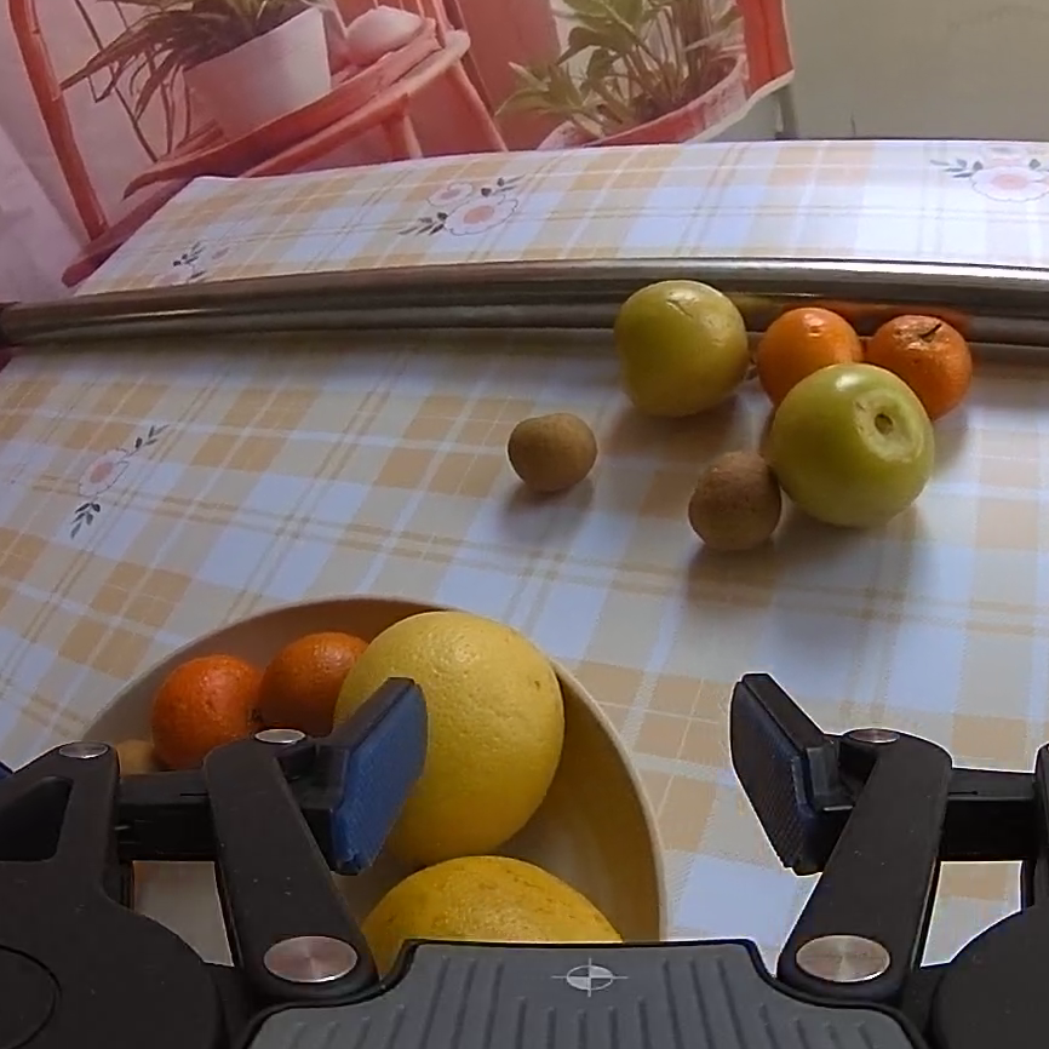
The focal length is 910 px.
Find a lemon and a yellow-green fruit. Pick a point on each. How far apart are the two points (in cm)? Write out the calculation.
Lemon: pixel (496, 721), depth ~ 19.5 cm
Yellow-green fruit: pixel (683, 338), depth ~ 28.9 cm
Difference in the image plane ~ 11.2 cm
Depth difference = 28.9 - 19.5 = 9.4 cm
Distance = sqrt(difference in the image plane**2 + depth difference**2) = sqrt(11.2**2 + 9.4**2) = 14.6 cm
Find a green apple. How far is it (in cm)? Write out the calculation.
Pixel: (852, 441)
Opposite edges: (807, 378), (897, 513)
Apparent size = sqrt((897 - 807)**2 + (513 - 378)**2) = 162 px
Physical size ~ 4.6 cm
Depth = focal length * physical size / apparent size = 910 * 4.6 / 162 = 25.8 cm
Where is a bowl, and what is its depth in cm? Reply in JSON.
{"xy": [590, 830], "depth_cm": 20.5}
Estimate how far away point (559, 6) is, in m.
0.909
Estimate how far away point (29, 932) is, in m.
0.053
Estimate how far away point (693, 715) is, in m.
0.237
